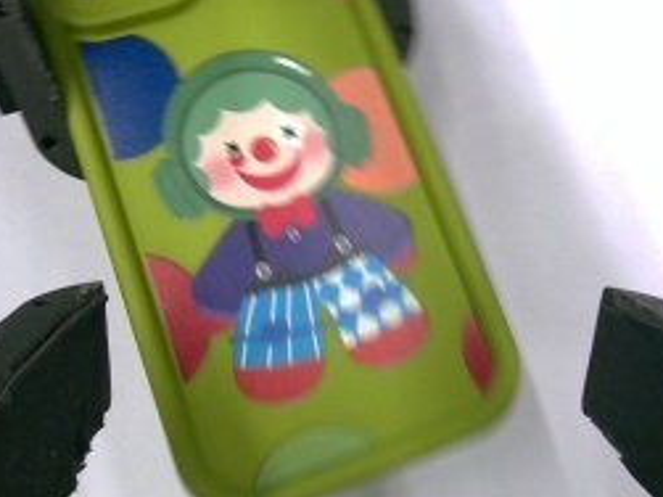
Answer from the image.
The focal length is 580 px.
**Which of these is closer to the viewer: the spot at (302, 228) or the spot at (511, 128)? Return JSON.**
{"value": "spot at (302, 228)"}

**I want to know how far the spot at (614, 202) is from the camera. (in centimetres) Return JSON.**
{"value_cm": 21.0}

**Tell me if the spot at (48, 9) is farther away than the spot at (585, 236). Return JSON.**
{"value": false}

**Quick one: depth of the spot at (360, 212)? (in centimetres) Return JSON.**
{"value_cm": 13.0}

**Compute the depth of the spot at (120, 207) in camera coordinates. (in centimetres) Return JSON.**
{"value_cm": 12.1}

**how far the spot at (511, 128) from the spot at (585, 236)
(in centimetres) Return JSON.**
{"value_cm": 4.8}

